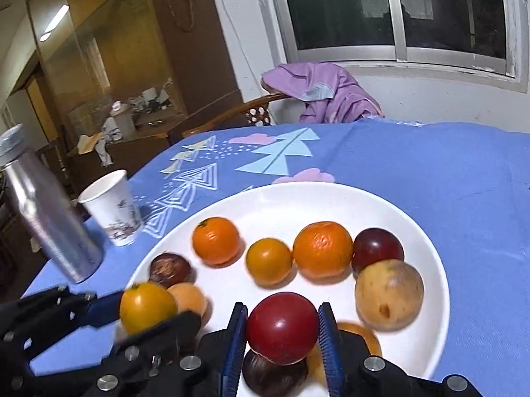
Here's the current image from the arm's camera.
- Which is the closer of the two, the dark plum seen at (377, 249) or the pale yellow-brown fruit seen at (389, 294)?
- The pale yellow-brown fruit.
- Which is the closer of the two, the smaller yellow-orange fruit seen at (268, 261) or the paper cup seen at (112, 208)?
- The smaller yellow-orange fruit.
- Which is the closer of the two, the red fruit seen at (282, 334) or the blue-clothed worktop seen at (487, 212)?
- The red fruit.
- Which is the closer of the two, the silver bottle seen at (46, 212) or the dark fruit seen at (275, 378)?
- The dark fruit.
